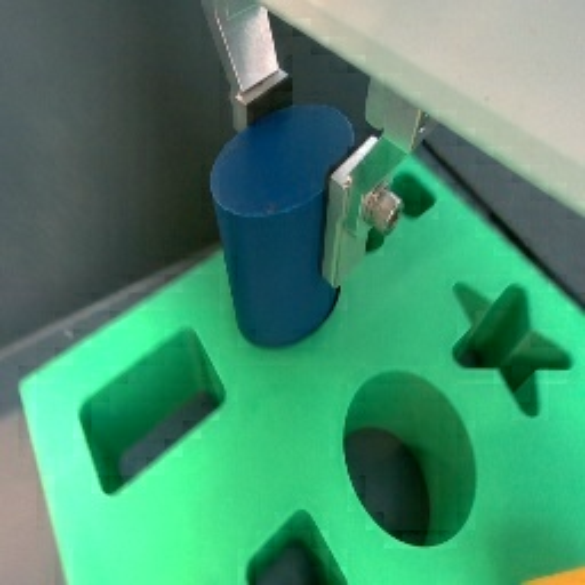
Of the two, the surface at (x=460, y=119) and the blue peg, which is closest to the camera? Reply in plain English. The surface at (x=460, y=119) sits closer.
